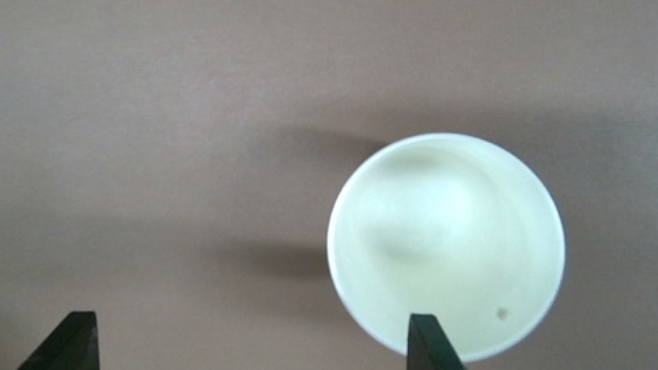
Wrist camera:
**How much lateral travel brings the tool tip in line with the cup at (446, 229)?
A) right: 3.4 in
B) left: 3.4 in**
A

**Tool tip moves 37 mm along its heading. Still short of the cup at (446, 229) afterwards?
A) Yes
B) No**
A

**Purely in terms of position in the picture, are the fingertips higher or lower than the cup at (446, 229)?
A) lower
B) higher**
A

